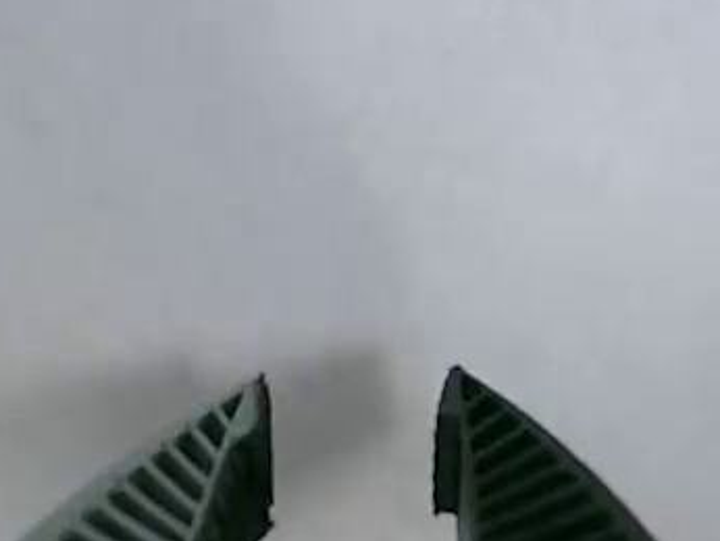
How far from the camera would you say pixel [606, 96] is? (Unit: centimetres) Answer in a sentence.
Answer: The image puts pixel [606, 96] at a depth of 14.9 cm.
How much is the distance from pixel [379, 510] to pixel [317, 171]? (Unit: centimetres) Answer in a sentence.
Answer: As the crow flies, pixel [379, 510] to pixel [317, 171] is 5.2 cm.
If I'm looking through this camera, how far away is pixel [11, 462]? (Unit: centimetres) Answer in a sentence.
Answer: Pixel [11, 462] sits 13.3 cm from the camera.
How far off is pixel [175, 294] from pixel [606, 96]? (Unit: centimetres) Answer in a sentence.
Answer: The actual distance between pixel [606, 96] and pixel [175, 294] is close to 7.4 cm.
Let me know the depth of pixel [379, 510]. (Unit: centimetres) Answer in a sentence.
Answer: The estimated depth of pixel [379, 510] from the camera is 14.4 cm.
